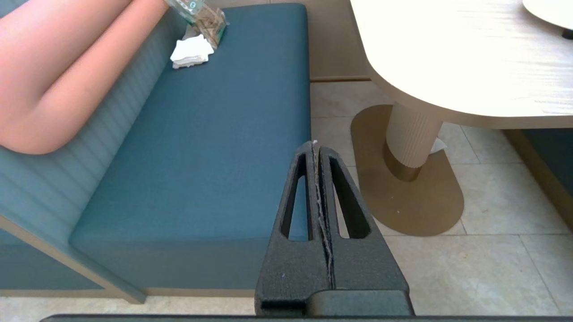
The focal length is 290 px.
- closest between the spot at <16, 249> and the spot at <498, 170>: the spot at <16, 249>
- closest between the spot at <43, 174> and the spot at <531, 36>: the spot at <531, 36>
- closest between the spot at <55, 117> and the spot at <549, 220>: the spot at <55, 117>
